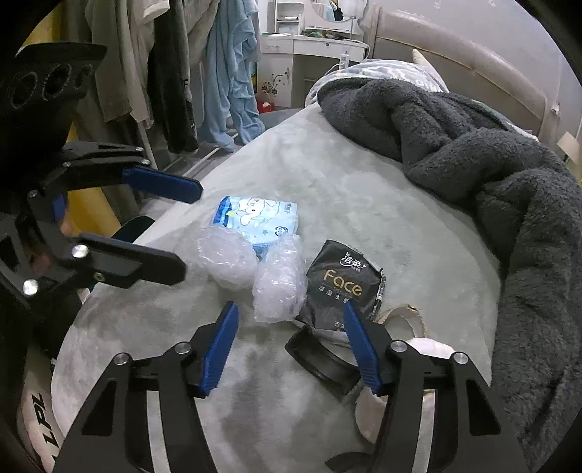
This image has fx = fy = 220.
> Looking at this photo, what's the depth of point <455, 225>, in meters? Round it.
0.23 m
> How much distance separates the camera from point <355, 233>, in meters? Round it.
0.21 m
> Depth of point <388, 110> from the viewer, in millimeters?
269 mm
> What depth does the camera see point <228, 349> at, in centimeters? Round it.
9 cm
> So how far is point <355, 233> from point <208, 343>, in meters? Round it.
0.17 m
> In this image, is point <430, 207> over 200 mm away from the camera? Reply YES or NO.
YES
